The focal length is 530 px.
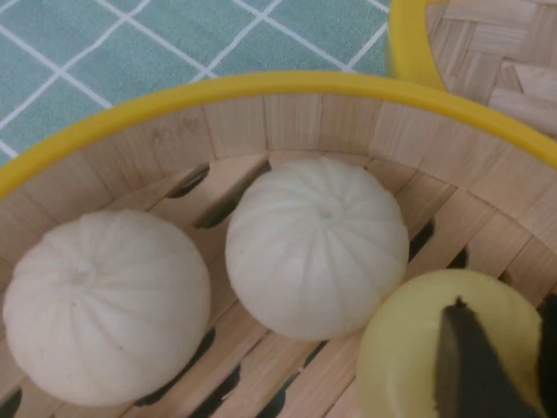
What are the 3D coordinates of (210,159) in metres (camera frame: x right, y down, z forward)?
(-0.024, -0.018, 0.189)

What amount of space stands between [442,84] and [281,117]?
6.5cm

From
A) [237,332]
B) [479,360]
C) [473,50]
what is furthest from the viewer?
[473,50]

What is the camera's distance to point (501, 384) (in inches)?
3.17

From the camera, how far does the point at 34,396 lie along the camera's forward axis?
6.18 inches

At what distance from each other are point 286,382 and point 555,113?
0.133 m

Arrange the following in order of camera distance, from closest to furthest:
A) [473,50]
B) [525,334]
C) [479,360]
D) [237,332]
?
[479,360], [525,334], [237,332], [473,50]

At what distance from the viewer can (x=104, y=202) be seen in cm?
18.7

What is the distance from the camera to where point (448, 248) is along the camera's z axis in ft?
0.555

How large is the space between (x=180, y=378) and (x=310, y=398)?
4.1 cm

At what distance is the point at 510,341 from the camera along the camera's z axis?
4.63 inches

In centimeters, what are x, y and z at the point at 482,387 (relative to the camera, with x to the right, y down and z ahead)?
(3.2, 2.8, 8.1)

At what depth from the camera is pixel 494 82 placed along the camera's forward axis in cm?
19.6

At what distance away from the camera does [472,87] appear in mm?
196

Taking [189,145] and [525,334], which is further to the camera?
[189,145]

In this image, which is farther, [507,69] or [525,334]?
[507,69]

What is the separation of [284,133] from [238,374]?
80 millimetres

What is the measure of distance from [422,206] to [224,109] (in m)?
0.073

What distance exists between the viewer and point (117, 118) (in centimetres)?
16.5

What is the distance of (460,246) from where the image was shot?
16.9 centimetres

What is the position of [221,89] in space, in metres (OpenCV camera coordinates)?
(-0.018, -0.037, 0.164)

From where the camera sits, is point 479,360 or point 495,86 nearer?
point 479,360

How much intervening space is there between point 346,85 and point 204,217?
6.6 centimetres
